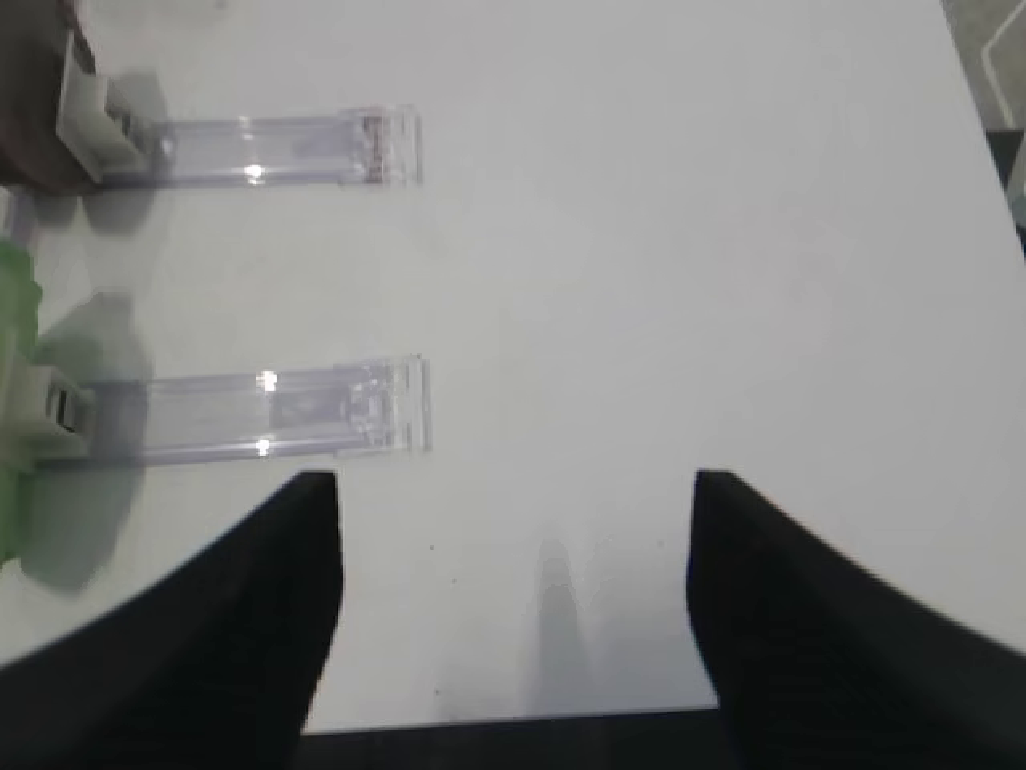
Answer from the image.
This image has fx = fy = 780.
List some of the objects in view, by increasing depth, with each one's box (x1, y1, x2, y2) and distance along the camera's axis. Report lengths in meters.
- green object: [0, 239, 42, 565]; 0.282 m
- dark brown object: [0, 0, 95, 194]; 0.294 m
- clear plastic strip: [45, 356, 431, 468]; 0.317 m
- clear plastic strip: [101, 107, 422, 188]; 0.363 m

